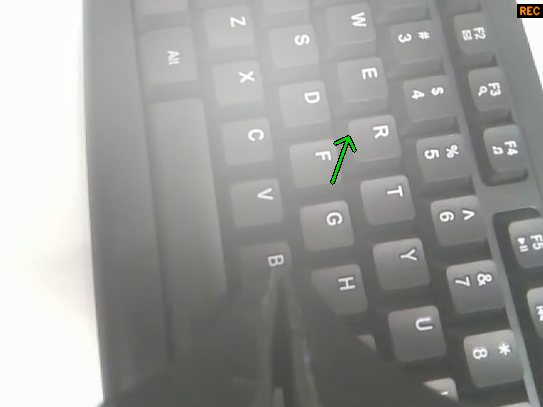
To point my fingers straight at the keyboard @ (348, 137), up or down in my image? up
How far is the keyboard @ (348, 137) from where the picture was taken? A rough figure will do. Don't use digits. thirteen centimetres
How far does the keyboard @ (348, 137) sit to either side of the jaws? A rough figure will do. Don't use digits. two centimetres to the right
